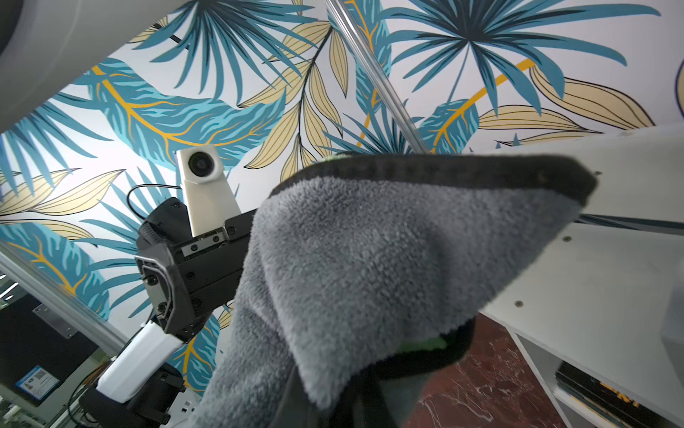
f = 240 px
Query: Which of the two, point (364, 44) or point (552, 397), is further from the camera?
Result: point (364, 44)
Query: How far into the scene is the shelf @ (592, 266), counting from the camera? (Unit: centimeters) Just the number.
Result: 24.6
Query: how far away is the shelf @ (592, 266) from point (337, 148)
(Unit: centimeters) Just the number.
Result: 61.3
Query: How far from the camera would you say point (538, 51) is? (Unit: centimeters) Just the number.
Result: 40.5
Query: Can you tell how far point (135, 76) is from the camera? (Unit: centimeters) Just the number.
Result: 58.1
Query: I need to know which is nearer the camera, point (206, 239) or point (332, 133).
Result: point (206, 239)
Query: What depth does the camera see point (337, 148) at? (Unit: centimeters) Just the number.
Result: 74.9
